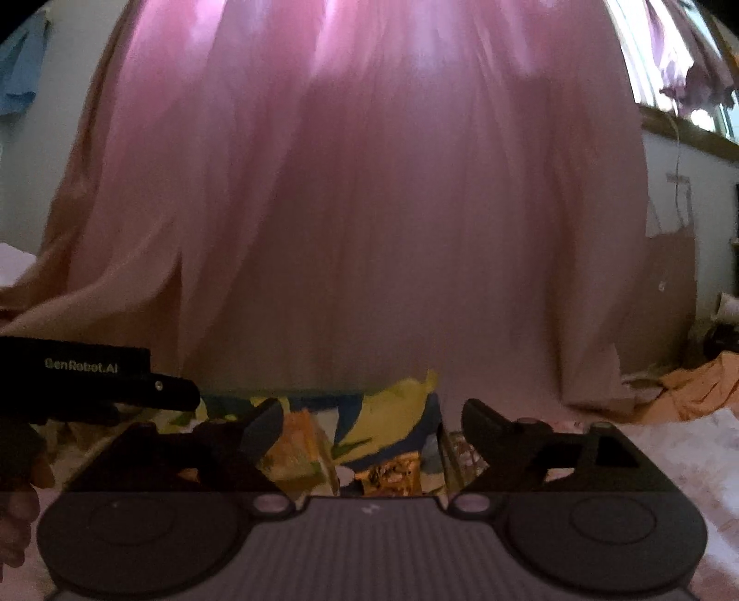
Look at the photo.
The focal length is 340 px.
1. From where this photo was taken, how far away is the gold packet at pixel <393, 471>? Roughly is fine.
Roughly 27 centimetres.
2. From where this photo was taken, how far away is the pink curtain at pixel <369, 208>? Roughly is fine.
Roughly 45 centimetres.
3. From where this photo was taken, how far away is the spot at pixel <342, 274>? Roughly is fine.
Roughly 47 centimetres.
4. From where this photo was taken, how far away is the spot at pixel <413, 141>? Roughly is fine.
Roughly 42 centimetres.
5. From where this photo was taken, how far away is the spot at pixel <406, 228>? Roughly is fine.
Roughly 45 centimetres.
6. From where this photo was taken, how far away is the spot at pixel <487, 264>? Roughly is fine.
Roughly 47 centimetres.
